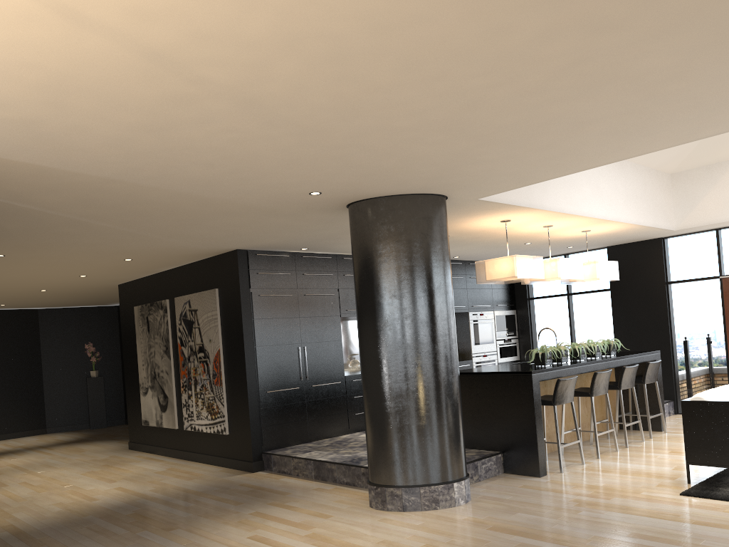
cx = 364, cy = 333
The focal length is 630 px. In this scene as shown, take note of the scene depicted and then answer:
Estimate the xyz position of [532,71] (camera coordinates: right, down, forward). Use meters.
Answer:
(0.81, -1.27, 3.04)

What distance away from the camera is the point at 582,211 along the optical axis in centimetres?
722

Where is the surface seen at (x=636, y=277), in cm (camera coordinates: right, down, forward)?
(432, -90, 1000)

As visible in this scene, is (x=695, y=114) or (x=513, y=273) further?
(x=513, y=273)

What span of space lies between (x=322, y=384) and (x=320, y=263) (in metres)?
1.63

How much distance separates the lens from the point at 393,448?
5459 millimetres

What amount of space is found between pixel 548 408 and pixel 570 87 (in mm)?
4900

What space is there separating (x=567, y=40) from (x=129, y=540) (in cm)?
480

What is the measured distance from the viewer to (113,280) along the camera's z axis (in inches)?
386

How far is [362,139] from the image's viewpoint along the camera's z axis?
152 inches

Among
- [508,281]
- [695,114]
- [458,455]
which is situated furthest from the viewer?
[508,281]

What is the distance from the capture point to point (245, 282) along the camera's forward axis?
7.74 meters

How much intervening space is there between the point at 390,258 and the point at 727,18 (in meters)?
3.16

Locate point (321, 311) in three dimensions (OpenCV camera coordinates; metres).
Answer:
(-0.58, -0.30, 8.50)

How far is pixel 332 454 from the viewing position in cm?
726

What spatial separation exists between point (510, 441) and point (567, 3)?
4792 mm

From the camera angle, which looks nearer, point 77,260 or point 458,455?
point 458,455

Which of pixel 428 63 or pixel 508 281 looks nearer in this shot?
pixel 428 63

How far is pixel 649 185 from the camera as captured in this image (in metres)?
8.53

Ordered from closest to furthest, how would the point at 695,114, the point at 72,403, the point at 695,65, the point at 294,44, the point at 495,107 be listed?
the point at 294,44 < the point at 695,65 < the point at 495,107 < the point at 695,114 < the point at 72,403

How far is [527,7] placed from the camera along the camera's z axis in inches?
95.6

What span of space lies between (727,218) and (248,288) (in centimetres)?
648

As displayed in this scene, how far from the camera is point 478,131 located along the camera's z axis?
3881 mm
